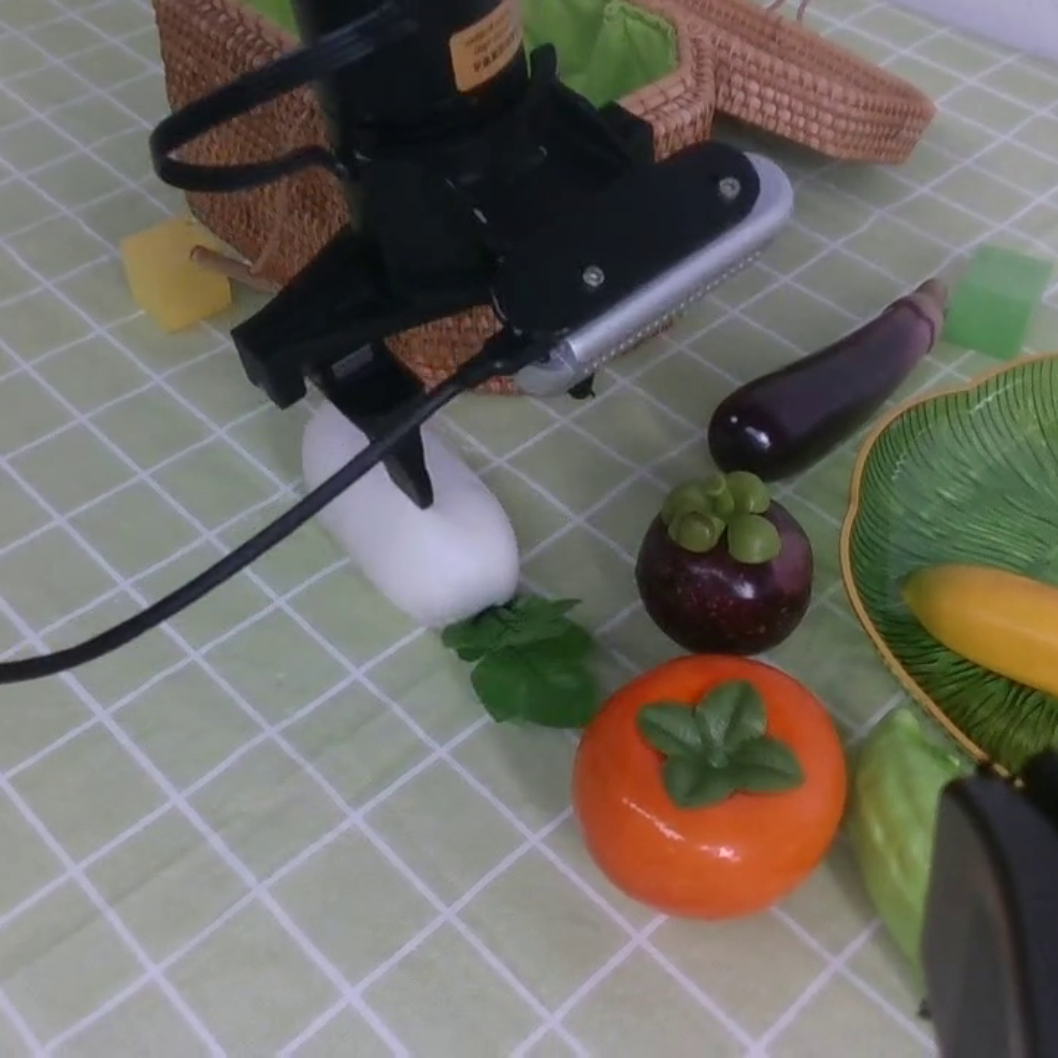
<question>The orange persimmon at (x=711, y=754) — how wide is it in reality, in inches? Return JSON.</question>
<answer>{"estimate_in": 3.3}</answer>
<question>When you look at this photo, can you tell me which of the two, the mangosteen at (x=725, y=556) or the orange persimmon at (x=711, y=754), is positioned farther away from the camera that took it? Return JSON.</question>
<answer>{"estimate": "mangosteen"}</answer>
